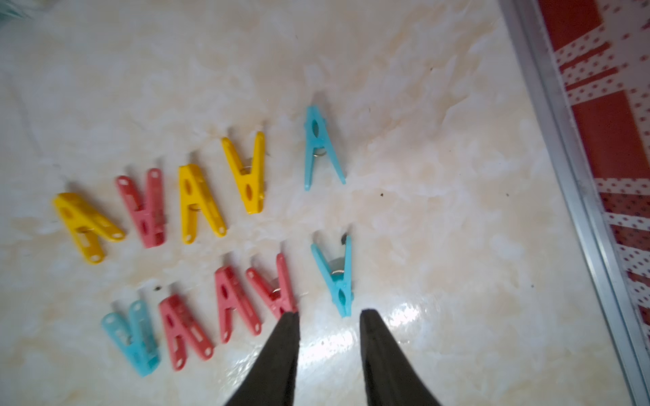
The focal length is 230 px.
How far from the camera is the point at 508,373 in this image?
177 mm

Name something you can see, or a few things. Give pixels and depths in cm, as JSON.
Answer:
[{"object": "light blue peg", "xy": [336, 278], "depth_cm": 17.0}]

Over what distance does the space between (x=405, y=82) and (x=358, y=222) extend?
10.1 cm

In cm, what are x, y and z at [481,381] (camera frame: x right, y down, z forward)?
(12.2, 13.3, 17.9)

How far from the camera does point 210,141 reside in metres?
0.176

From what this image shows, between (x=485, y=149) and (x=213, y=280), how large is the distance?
229mm

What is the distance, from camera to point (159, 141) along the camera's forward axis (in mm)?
178

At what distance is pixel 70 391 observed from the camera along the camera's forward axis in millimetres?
202

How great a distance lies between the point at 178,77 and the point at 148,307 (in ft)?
0.577

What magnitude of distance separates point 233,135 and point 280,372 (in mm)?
154

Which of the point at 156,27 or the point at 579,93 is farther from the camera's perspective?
the point at 579,93

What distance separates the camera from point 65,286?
194 mm

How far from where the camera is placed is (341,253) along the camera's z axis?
17.7cm

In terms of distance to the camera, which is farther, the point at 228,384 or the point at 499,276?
the point at 228,384

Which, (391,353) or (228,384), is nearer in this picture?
(391,353)

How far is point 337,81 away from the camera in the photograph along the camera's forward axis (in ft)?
0.546

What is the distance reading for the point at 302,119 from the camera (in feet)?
0.558

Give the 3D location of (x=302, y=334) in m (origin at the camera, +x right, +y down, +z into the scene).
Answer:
(-0.019, 0.102, 0.185)
